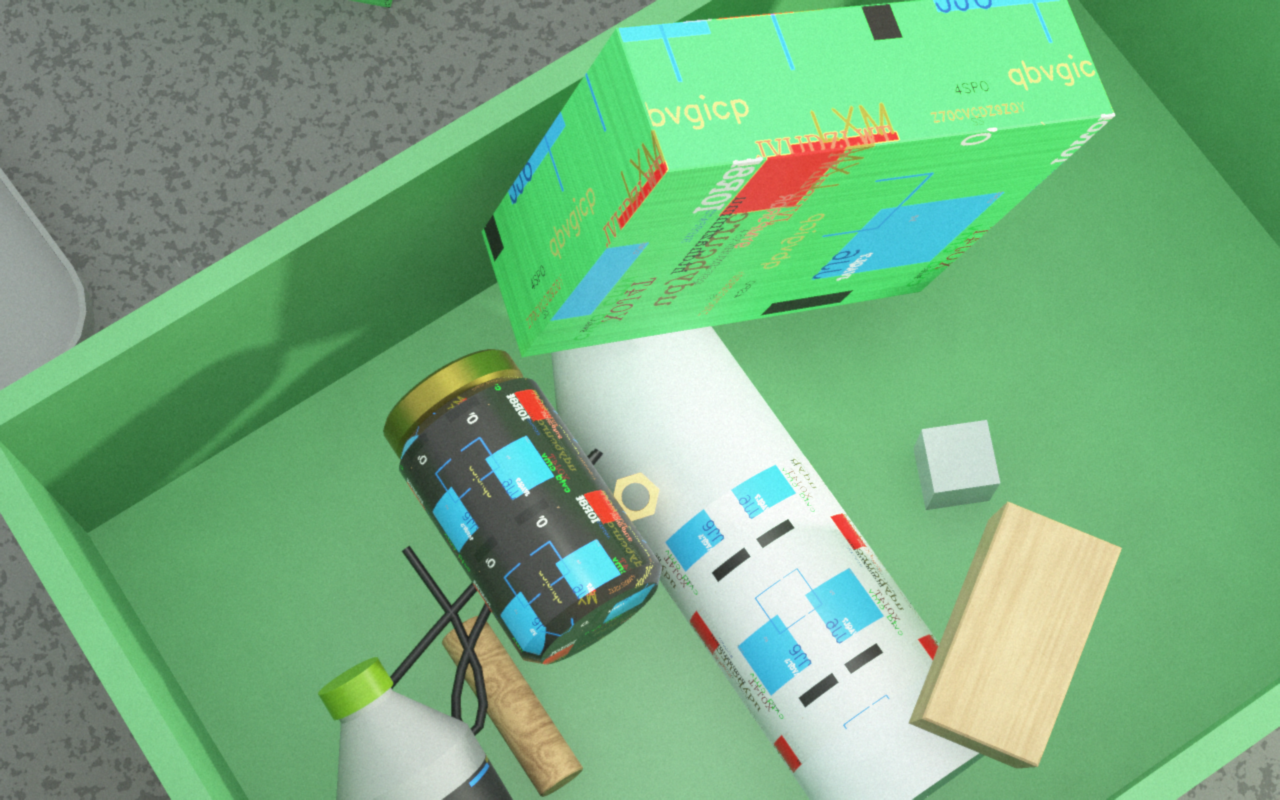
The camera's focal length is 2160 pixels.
distance from camera to the cube @ <956, 465> in mm? Use a full sentence.
Answer:
The distance between the lens and the cube @ <956, 465> is 1021 mm.
distance from camera to the cylinder @ <518, 713> in mm? Use a full sentence.
Answer:
The distance between the lens and the cylinder @ <518, 713> is 992 mm.
distance from camera to the bottle @ <763, 563> in mm? Use a full sentence.
Answer:
The distance between the lens and the bottle @ <763, 563> is 949 mm.
